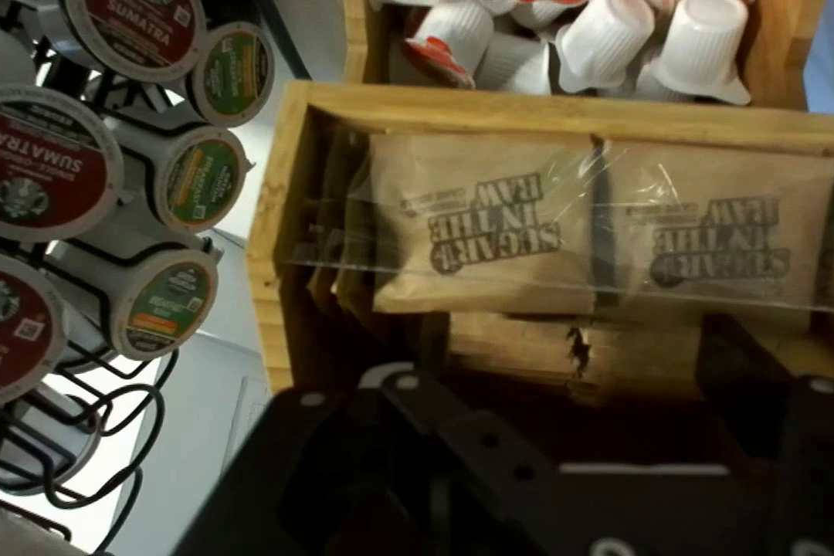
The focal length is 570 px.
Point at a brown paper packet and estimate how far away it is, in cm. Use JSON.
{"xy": [480, 195], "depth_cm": 15.4}
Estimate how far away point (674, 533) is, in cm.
8.2
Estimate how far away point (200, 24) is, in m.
0.229
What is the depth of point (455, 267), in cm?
15.3
